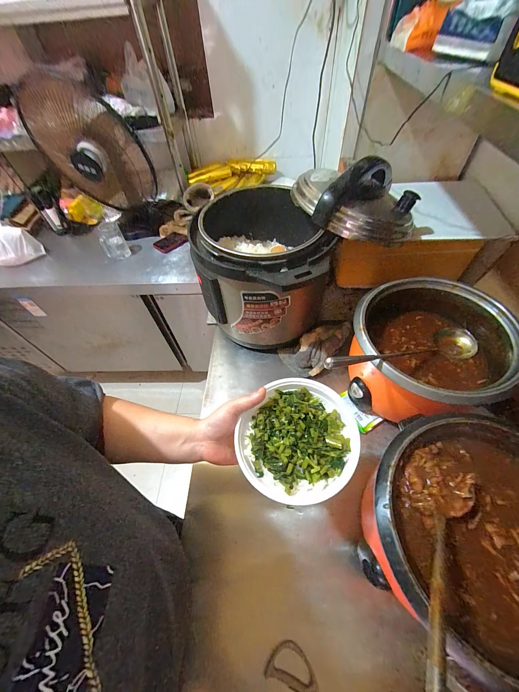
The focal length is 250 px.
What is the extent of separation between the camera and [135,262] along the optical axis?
1078 mm

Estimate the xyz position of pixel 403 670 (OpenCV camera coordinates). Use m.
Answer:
(0.232, 0.523, 0.370)

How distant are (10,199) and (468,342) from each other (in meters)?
1.68

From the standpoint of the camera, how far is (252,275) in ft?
1.77

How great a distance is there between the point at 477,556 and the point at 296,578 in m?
0.31

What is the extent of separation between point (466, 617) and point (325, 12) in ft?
4.98

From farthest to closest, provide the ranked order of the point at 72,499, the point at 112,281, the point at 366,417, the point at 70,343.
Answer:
the point at 70,343 > the point at 112,281 > the point at 366,417 > the point at 72,499

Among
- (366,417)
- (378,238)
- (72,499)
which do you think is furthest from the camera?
(366,417)

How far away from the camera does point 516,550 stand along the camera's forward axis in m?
0.31

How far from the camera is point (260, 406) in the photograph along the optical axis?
39.0cm

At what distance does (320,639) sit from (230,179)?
1545 mm

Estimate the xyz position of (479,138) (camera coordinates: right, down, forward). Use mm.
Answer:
(594, -555, 717)

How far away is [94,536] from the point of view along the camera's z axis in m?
0.22

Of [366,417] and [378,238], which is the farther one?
[366,417]

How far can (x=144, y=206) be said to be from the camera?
1.13m

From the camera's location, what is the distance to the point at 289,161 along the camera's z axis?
1.25 m

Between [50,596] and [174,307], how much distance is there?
3.234 feet

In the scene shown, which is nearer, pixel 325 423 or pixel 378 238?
pixel 325 423

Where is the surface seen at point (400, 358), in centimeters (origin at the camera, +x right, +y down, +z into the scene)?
(30.3, 3.0, 53.8)

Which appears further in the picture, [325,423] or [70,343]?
[70,343]

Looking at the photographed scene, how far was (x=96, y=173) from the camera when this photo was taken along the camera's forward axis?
888mm

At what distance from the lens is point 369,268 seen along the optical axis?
786mm

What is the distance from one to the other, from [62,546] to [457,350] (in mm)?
709
